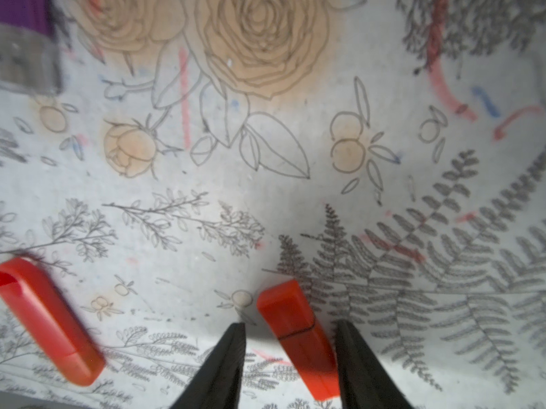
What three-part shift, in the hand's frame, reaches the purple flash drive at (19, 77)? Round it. Left by 3 in / up by 3 in / forward by 0 in
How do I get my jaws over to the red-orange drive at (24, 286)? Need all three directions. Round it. Left by 4 in / up by 1 in / forward by 0 in
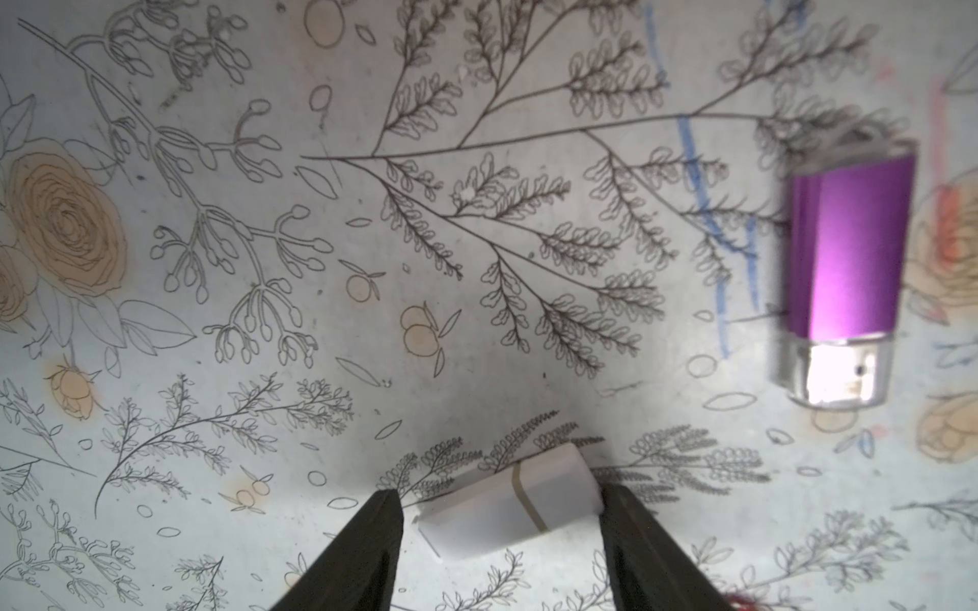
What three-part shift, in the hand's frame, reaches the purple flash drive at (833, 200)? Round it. Right by 2 in / up by 3 in / back by 0 in
